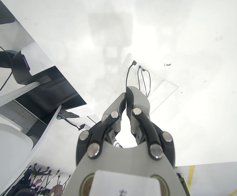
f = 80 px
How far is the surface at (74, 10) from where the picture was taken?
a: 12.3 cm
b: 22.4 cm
a
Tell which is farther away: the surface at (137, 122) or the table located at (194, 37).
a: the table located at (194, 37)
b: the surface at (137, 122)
a
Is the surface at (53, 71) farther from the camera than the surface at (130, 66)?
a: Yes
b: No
a
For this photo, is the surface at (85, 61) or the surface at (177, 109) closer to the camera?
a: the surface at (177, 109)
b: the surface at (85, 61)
b
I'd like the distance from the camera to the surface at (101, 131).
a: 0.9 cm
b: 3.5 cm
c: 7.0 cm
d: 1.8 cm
c
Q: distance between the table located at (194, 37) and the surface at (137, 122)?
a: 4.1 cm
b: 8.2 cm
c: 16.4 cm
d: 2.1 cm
c
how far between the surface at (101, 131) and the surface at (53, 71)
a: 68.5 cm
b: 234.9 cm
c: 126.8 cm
a
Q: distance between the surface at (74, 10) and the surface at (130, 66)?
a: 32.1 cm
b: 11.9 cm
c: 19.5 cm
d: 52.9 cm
b
